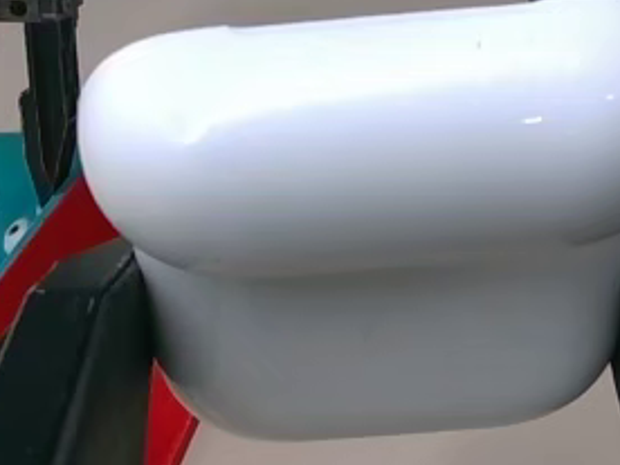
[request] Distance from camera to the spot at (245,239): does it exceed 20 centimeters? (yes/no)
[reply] no
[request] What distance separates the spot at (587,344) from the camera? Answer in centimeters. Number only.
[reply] 8.9
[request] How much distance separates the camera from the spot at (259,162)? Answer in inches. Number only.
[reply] 2.8
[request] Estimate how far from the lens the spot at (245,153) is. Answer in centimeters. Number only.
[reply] 7.1
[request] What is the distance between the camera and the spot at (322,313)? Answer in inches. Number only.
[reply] 3.4
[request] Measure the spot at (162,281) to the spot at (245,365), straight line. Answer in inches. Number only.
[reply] 0.5
